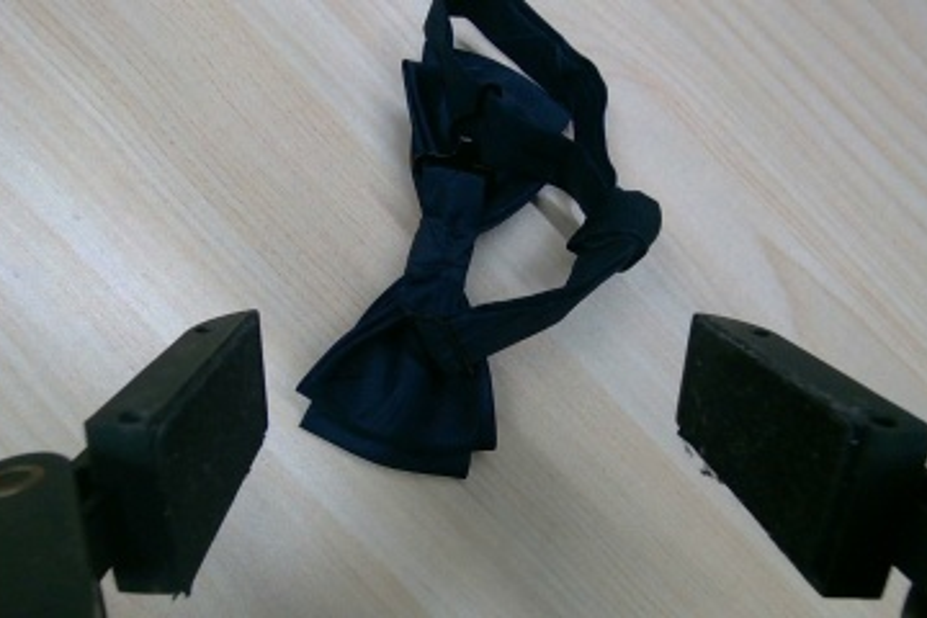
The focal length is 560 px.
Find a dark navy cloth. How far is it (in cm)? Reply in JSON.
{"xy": [395, 387], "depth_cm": 15.1}
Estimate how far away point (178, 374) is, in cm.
7.5
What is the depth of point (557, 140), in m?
0.153
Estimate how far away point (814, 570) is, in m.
0.069
